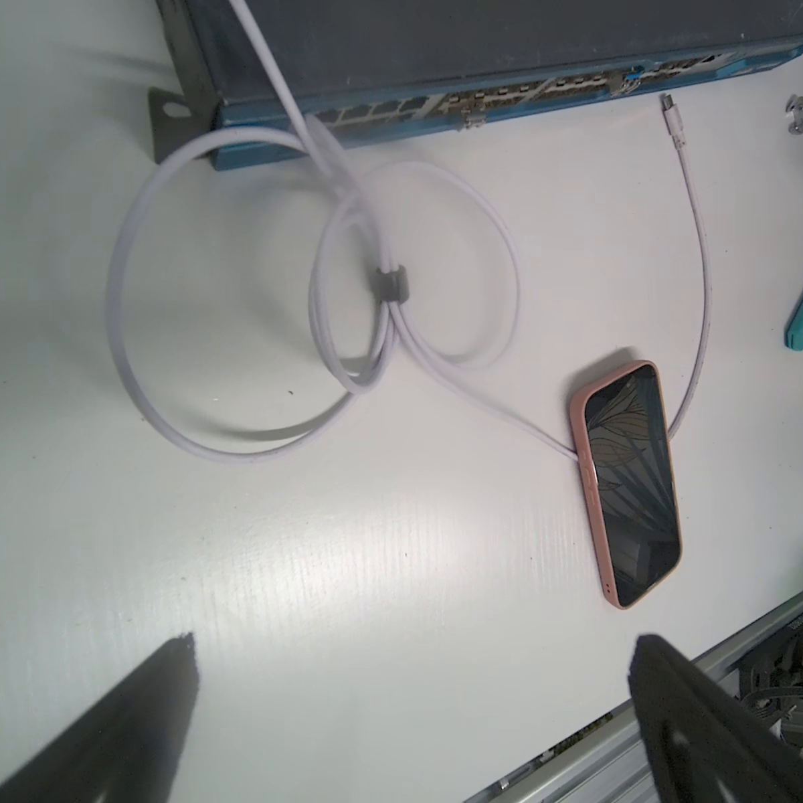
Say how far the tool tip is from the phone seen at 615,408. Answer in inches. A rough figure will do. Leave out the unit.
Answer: 9
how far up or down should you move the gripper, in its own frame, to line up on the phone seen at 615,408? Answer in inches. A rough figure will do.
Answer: down by 2
